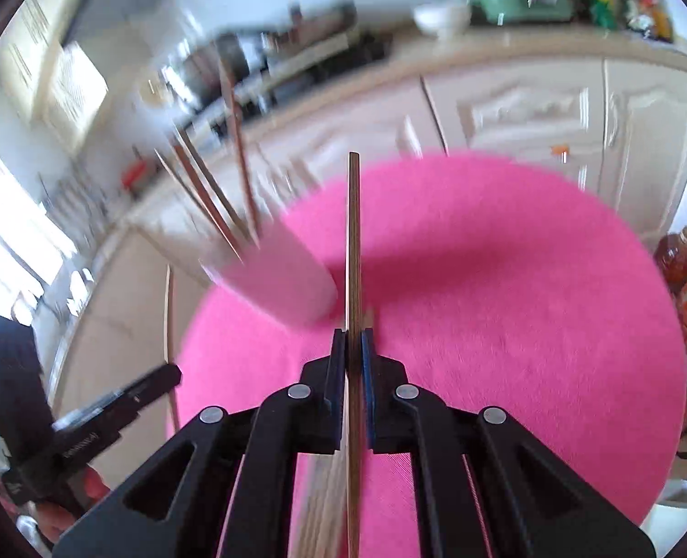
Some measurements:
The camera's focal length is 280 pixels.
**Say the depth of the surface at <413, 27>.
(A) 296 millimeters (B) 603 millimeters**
B

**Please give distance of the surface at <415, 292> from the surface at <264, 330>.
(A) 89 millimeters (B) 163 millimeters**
B

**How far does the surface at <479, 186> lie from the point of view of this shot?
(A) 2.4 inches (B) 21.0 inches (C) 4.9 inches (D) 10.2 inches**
D

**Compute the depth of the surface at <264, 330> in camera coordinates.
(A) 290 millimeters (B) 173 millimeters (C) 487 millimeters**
A

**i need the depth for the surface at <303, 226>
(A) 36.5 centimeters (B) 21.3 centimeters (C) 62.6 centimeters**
A

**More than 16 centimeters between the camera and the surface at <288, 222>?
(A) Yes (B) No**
A

